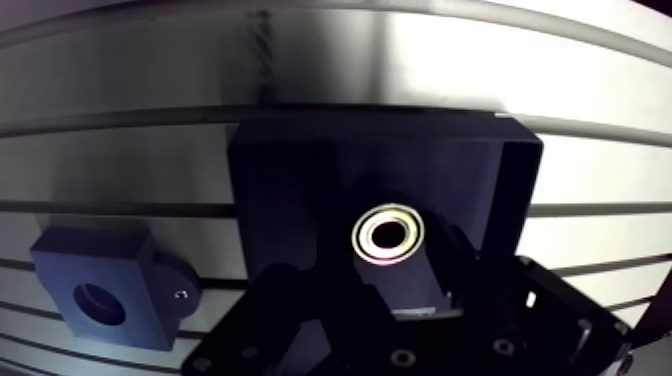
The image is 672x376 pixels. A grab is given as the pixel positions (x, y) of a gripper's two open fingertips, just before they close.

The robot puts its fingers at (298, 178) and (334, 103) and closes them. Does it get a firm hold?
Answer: No

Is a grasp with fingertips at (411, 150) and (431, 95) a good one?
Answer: Yes

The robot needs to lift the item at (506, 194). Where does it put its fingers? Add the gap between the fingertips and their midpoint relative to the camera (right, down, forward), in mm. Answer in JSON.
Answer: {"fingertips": [[401, 160], [442, 87]], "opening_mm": 36, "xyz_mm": [42, -28, 155]}

